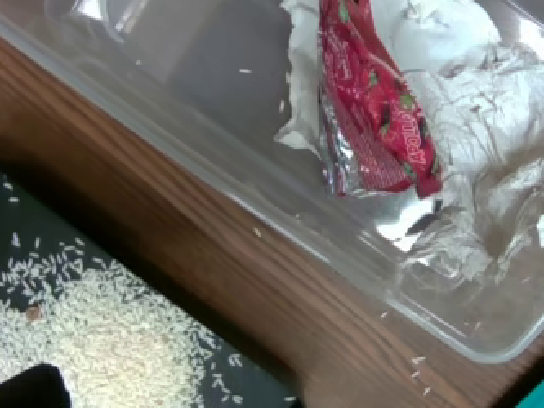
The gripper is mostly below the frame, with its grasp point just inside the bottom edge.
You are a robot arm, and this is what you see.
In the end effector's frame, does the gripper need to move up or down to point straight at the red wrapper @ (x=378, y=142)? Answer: down
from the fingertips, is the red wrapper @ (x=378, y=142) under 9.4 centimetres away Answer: no
